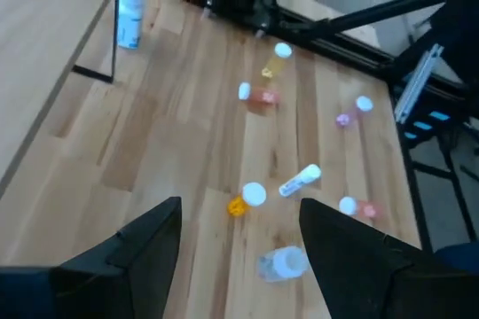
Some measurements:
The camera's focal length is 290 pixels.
[INFO] lateral correction for the pinkish bottle at (363, 106): Right
[INFO] jaw tip to the white cap at (255, 195) distance: 22 centimetres
[INFO] end effector tip to the white-capped bottle at (310, 174) distance: 26 centimetres
[INFO] the white bottle at (284, 264) along-axis offset from the jaw tips: 15 centimetres
[INFO] the pinkish bottle at (363, 106) camera depth: 46 centimetres
